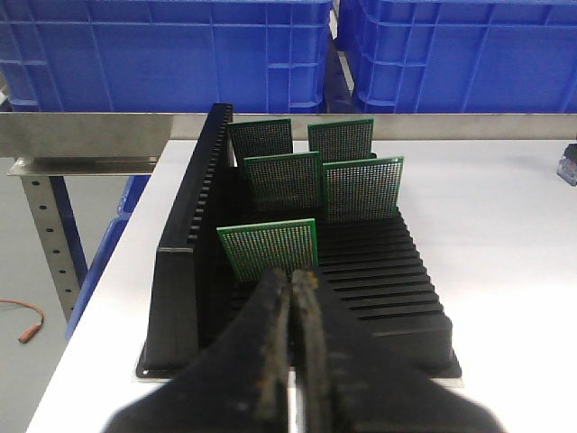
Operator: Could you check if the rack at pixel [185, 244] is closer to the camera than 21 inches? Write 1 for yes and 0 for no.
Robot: 1
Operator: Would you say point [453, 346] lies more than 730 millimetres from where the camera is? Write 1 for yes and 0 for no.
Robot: 0
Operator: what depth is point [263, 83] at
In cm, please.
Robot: 55.4 centimetres
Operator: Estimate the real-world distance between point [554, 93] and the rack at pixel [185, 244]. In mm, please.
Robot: 538 millimetres
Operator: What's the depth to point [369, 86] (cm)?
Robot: 56.8 centimetres
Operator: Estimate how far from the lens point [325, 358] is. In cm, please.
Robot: 7.1 centimetres
